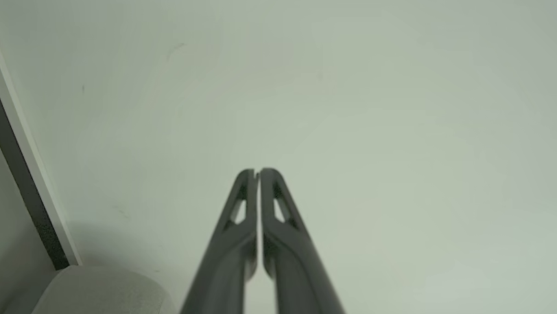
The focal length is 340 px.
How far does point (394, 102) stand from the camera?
615 millimetres

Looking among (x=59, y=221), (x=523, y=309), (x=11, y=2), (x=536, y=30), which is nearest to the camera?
(x=11, y=2)

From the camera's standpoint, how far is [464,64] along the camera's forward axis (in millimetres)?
585

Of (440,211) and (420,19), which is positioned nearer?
(420,19)

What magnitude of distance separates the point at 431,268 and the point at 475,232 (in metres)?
0.14

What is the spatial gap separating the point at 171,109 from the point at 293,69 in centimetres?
23.0

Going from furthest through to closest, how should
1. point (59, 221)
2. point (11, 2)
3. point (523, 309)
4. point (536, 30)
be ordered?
point (523, 309), point (59, 221), point (536, 30), point (11, 2)

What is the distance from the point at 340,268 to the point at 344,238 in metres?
0.10

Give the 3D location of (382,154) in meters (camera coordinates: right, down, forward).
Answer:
(0.202, -0.006, 0.673)

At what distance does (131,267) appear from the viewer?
0.81 metres

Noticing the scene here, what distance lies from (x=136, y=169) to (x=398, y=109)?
20.45 inches

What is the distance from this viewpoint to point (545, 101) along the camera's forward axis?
628 millimetres

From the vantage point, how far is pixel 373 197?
731 mm

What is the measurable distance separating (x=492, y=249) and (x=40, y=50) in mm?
1037

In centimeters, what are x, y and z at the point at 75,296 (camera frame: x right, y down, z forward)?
(-38.0, 26.2, 59.3)

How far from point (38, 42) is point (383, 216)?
749 millimetres

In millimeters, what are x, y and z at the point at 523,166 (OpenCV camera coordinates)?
(493, 19, 703)

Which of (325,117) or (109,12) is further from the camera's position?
(325,117)

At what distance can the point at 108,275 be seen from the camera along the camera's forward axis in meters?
0.65

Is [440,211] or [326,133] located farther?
[440,211]

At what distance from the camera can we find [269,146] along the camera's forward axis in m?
0.65

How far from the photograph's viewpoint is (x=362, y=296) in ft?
2.98

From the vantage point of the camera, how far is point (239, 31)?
0.53 metres
